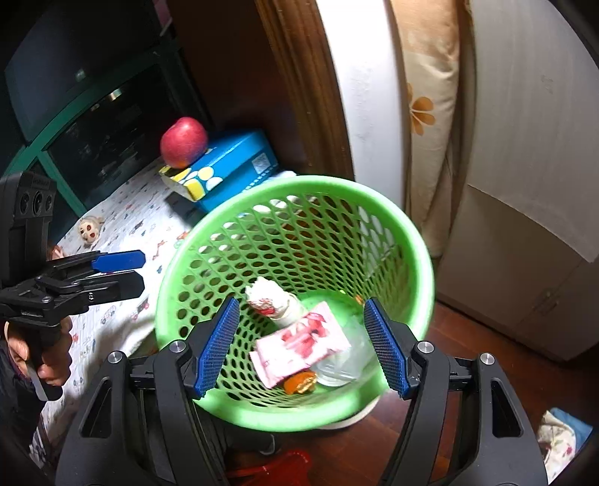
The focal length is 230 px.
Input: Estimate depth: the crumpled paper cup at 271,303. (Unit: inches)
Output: Somewhere near 12.5in.
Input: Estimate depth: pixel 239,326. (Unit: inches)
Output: Somewhere near 12.9in.
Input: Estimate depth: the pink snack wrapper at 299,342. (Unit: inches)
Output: Somewhere near 11.3in.
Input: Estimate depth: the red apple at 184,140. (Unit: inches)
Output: Somewhere near 12.3in.
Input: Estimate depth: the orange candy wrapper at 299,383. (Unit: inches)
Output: Somewhere near 10.0in.
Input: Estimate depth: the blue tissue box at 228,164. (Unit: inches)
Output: Somewhere near 12.9in.
